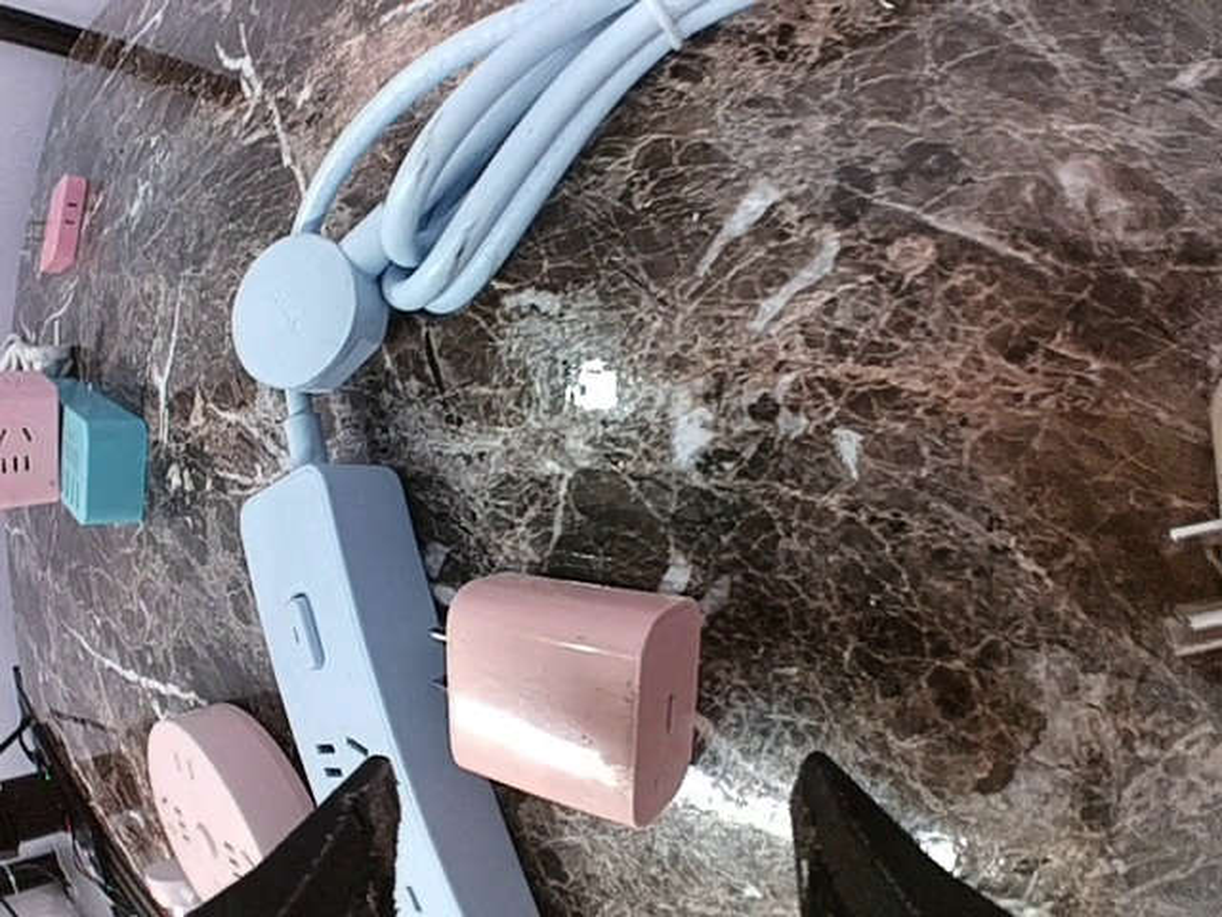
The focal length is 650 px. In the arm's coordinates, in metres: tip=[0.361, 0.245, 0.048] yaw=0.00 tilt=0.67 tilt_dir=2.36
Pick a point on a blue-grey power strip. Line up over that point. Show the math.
Blue-grey power strip: pixel (354, 652)
Spot straight below the gripper: (623, 768)
Gap right in the image ≈ -0.066 m
Gap up in the image ≈ 0.009 m
Image right, in the arm's axes = (cos(yaw), sin(yaw)) = (cos(0.00), sin(0.00)) = (1.000, 0.000)
Image up, in the arm's axes = (-sin(yaw), cos(yaw)) = (0.000, 1.000)
Move = gap right · image right + gap up · image up = -0.066 · (1.000, 0.000) + 0.009 · (0.000, 1.000) = (-0.066, 0.009) m
Goal = tip + move = (0.361, 0.245) + (-0.066, 0.009) = (0.295, 0.254) m
Distance to move = √((-0.066)² + 0.009²) = 0.067 m
Lined up before the move (within 0.02 m)? 0.067 ≥ 0.02, so no
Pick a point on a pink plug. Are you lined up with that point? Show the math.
Pink plug: pixel (575, 717)
Spot straight below the gripper: (623, 768)
Gap right in the image ≈ -0.009 m
Gap up in the image ≈ 0.008 m
Image right, in the arm's axes = (cos(yaw), sin(yaw)) = (cos(0.00), sin(0.00)) = (1.000, 0.000)
Image up, in the arm's axes = (-sin(yaw), cos(yaw)) = (0.000, 1.000)
Move = gap right · image right + gap up · image up = -0.009 · (1.000, 0.000) + 0.008 · (0.000, 1.000) = (-0.009, 0.008) m
Goal = tip + move = (0.361, 0.245) + (-0.009, 0.008) = (0.352, 0.253) m
Distance to move = √((-0.009)² + 0.008²) = 0.012 m
Lined up (within 0.02 m)? 0.012 < 0.02, so yes
